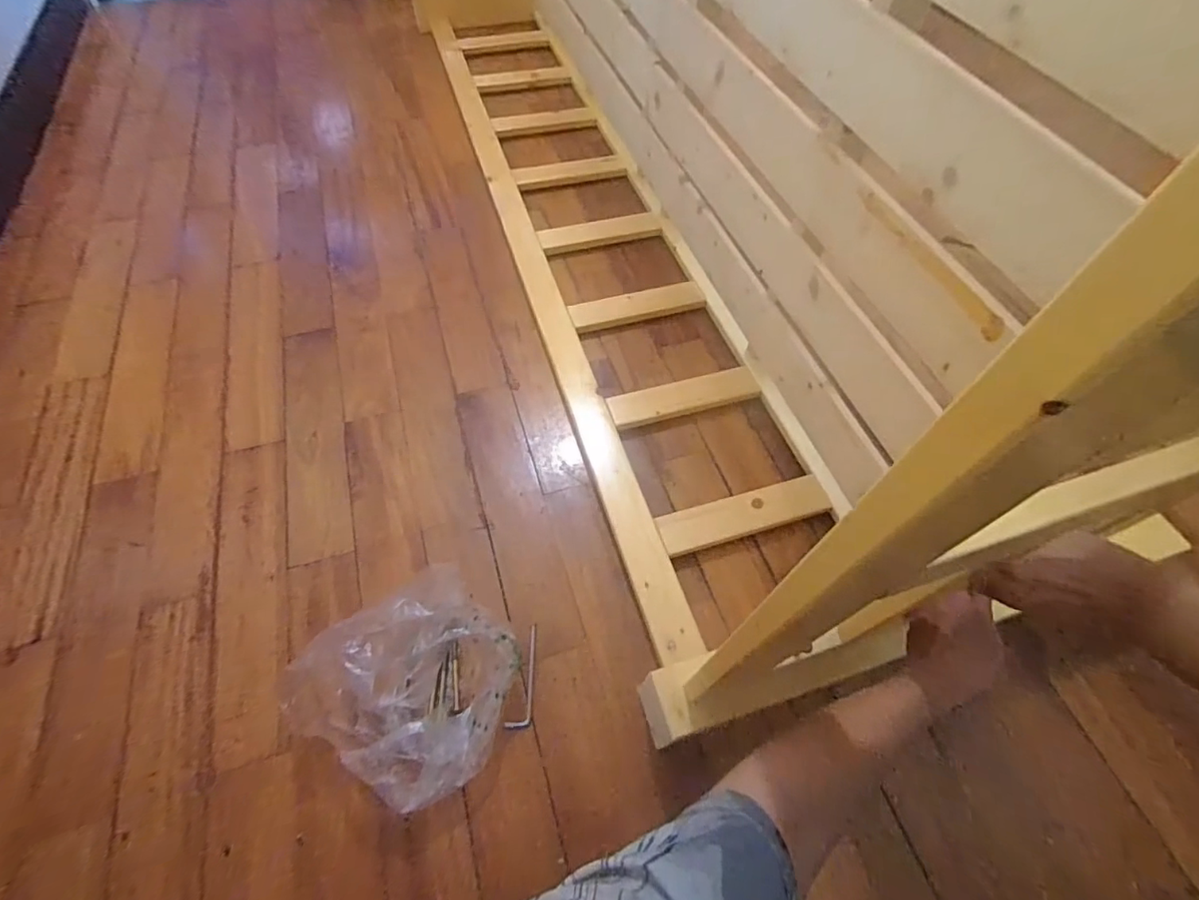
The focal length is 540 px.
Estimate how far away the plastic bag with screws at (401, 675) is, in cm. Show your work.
Edge pixels: (293, 730), (460, 578)
Physical size ≈ 25.6 cm
Size in pixels = √((460 - 293)² + (730 - 578)²) = 226 px
Distance = focal length × physical size / size in pixels = 540 × 25.6 / 226 = 61.2 cm
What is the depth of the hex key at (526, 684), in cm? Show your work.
Edge pixels: (536, 624), (507, 730)
Physical size ≈ 13.7 cm
Size in pixels = √((536 - 507)² + (730 - 624)²) = 110 px
Distance = focal length × physical size / size in pixels = 540 × 13.7 / 110 = 67.3 cm
